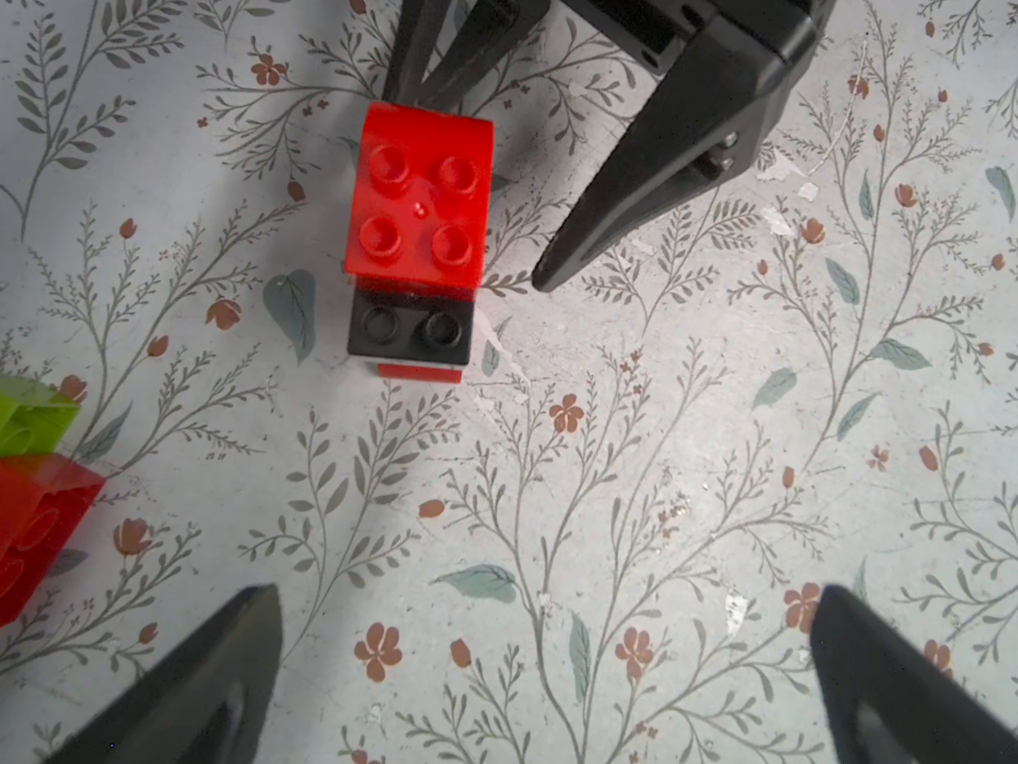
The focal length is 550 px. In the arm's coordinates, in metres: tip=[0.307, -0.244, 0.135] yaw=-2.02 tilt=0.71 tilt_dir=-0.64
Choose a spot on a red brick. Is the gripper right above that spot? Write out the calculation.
Red brick: at (419, 195)
Going straight down, the gripper lands at: (488, 516)
Offset right in the image ≈ -0.025 m
Offset up in the image ≈ 0.081 m
Image right, in the arm's axes = (cos(yaw), sin(yaw)) = (cos(-2.02), sin(-2.02)) = (-0.434, -0.901)
Image up, in the arm's axes = (-sin(yaw), cos(yaw)) = (0.901, -0.434)
Move = offset right * image right + offset up * image up = -0.025 * (-0.434, -0.901) + 0.081 * (0.901, -0.434) = (0.084, -0.013) m
Target = tip + move = (0.307, -0.244) + (0.084, -0.013) = (0.391, -0.257) m
Distance to move = sqrt(0.084^2 + (-0.013)^2) = 0.085 m
Lined up (within 0.02 m)? 0.085 >= 0.02, so no
